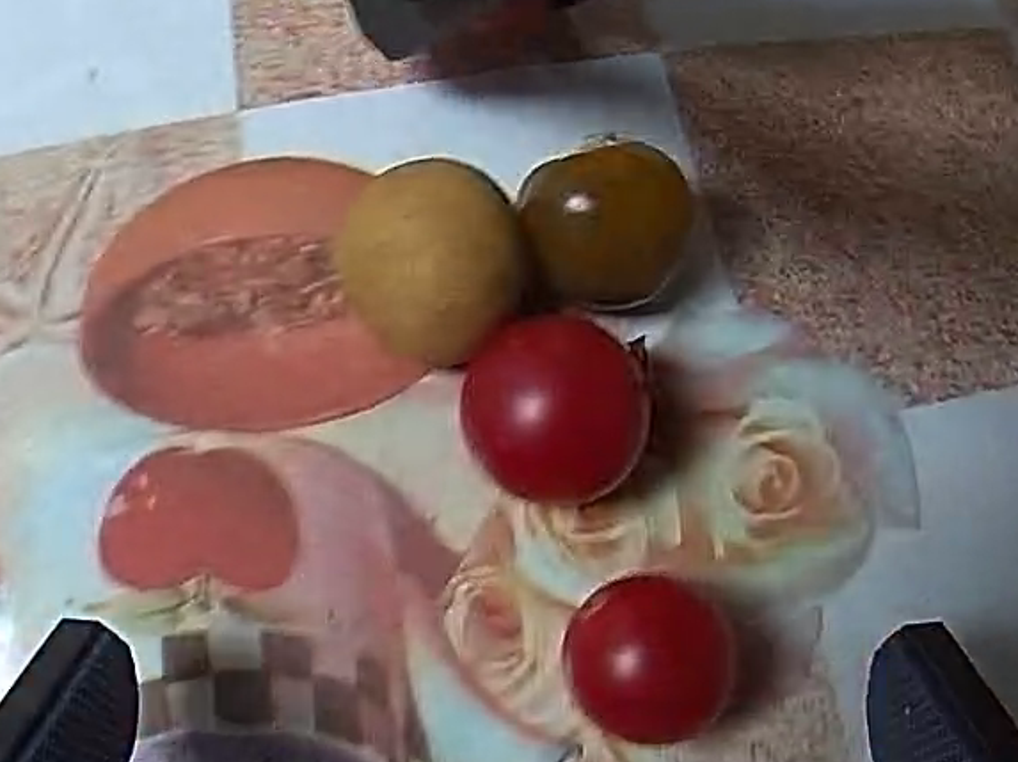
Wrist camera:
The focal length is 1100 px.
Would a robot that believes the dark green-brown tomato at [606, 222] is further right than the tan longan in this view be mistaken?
no
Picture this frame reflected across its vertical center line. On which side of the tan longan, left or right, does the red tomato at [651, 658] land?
left
